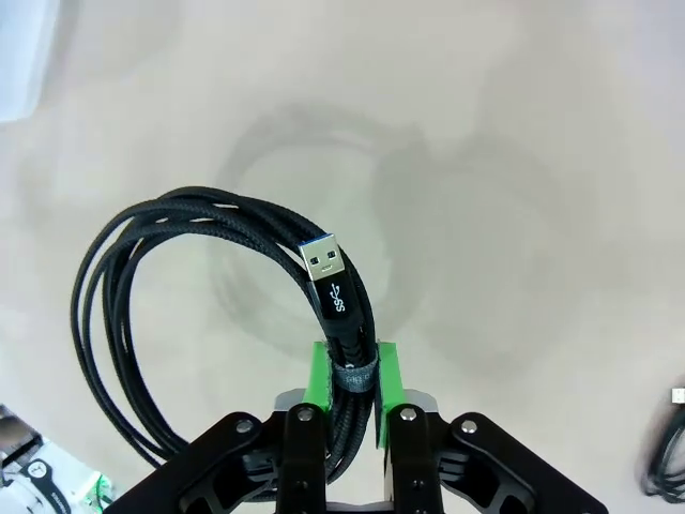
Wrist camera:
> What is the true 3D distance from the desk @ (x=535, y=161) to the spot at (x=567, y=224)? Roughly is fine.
0.04 m
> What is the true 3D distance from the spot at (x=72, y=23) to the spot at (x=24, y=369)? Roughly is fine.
0.40 m
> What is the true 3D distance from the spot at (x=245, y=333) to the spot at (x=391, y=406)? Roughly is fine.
0.17 m
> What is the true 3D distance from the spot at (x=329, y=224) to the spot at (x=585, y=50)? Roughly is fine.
0.19 m
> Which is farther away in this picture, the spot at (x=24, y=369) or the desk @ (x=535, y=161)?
the spot at (x=24, y=369)
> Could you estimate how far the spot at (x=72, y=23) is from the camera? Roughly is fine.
0.22 m
